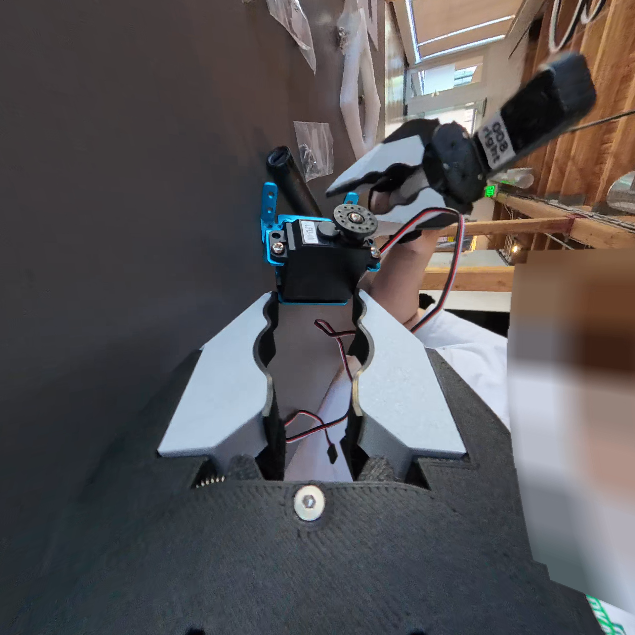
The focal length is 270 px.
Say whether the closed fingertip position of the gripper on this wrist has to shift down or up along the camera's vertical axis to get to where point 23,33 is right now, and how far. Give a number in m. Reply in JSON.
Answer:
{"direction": "up", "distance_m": 0.058}

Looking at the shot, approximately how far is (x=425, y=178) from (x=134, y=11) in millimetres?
231

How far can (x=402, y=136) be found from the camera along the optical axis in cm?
22.7

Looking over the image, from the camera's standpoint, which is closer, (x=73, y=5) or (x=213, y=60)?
(x=73, y=5)

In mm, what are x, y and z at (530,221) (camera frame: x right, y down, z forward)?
(2999, -1347, 3748)

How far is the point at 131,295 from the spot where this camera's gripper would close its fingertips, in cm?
8.7

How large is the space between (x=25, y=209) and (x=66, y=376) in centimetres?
4.8

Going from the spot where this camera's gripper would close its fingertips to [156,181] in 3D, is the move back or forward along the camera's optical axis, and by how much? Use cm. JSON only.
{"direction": "back", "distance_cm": 5.0}

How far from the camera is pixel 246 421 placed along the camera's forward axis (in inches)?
2.72

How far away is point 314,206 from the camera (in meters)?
0.203

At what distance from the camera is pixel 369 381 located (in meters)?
0.081

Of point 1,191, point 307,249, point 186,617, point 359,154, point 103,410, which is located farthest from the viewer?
point 359,154

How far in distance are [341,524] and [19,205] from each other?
0.107 meters

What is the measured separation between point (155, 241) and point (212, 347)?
4.9 cm

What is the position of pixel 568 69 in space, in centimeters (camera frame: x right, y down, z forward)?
(16.2, -16.0, 17.2)

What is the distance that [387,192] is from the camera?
0.860 feet

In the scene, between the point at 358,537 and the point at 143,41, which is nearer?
the point at 358,537

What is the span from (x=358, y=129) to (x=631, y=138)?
5069 mm

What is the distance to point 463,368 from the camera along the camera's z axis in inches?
13.02

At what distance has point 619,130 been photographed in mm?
3210

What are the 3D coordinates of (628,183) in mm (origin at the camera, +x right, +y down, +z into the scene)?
(2846, -1229, 2441)

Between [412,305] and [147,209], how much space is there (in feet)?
1.288

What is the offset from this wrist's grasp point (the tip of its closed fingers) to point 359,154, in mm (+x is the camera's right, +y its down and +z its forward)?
(54, -194, 189)

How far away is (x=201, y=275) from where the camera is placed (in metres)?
0.127

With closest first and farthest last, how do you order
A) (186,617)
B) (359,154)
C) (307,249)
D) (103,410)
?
(186,617) < (103,410) < (307,249) < (359,154)

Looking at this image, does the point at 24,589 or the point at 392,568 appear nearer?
the point at 392,568

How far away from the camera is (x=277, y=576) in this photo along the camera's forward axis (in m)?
0.042
